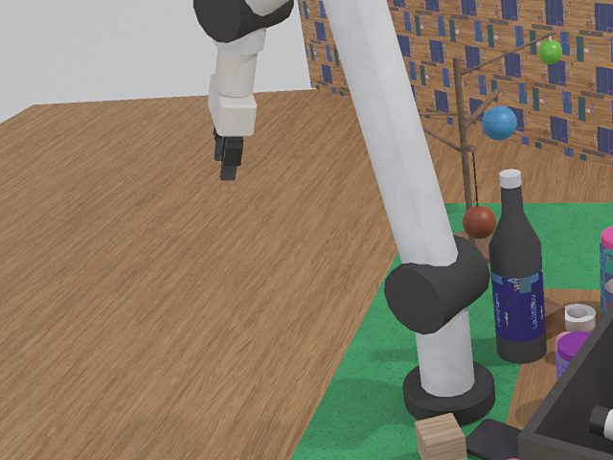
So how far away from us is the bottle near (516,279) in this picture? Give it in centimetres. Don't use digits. one hundred thirty-two centimetres
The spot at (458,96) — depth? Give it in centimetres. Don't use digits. one hundred sixty-one centimetres
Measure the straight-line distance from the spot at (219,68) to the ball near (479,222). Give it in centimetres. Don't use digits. fifty centimetres
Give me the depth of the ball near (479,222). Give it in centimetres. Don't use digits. one hundred fifty centimetres
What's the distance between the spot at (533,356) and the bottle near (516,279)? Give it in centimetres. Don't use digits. fourteen centimetres
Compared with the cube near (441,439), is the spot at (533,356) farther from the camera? yes
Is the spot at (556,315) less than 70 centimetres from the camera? no
